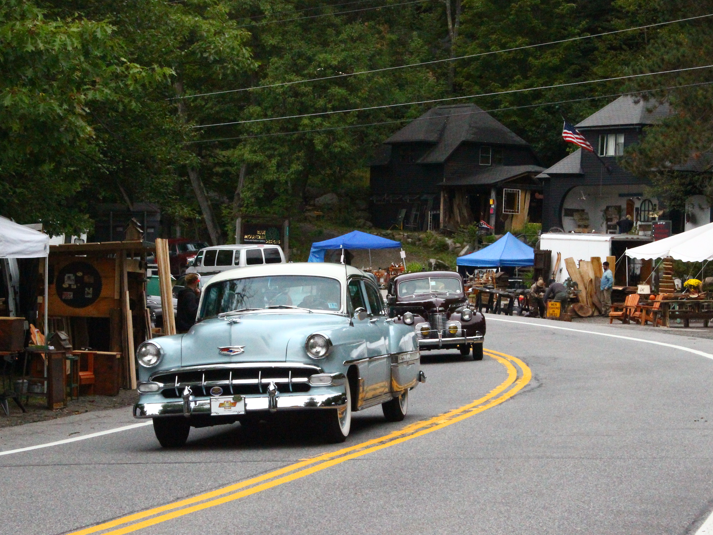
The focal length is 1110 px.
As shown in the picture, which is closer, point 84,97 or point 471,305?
point 84,97

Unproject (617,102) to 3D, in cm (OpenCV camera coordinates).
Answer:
(1390, -876, 5962)

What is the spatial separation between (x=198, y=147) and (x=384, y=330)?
177ft

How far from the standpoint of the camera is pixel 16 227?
1476 centimetres

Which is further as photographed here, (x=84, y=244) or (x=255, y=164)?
(x=255, y=164)

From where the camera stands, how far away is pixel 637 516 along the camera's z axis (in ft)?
23.9

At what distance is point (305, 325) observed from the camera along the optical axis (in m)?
10.9

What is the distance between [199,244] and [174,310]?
3716cm

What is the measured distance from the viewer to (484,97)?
248 ft

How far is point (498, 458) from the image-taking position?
9.75 meters

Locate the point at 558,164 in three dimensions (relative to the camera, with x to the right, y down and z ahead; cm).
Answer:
(1128, -573, 6248)

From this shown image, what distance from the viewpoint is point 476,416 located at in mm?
12989

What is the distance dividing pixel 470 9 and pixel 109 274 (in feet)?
206

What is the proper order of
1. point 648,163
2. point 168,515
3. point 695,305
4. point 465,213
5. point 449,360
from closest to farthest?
point 168,515
point 449,360
point 695,305
point 648,163
point 465,213

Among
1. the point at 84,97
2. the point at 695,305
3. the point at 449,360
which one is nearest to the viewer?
the point at 84,97

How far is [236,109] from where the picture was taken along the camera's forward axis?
62.3 meters

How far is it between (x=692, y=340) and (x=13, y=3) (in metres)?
18.7

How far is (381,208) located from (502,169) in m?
8.99

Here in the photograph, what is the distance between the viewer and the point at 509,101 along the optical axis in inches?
2930

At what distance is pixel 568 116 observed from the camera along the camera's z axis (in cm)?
7053

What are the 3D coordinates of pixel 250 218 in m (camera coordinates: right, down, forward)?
(-6.12, -2.81, 63.91)

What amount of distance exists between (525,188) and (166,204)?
3997 centimetres

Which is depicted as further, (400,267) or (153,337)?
(400,267)
